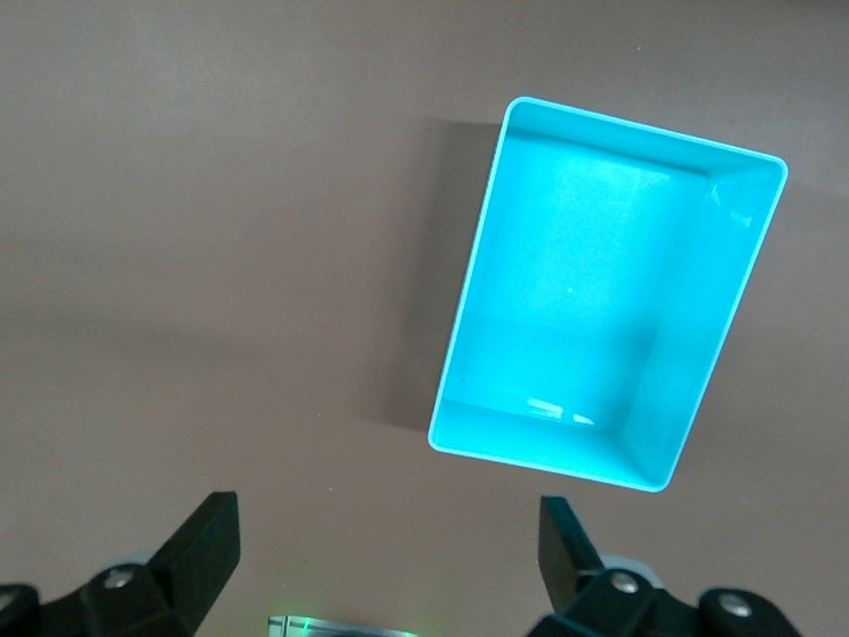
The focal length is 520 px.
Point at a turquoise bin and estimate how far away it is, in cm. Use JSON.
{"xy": [715, 333], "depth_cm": 45.8}
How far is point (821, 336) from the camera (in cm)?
56.5
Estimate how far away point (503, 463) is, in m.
0.61
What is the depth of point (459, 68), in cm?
49.8
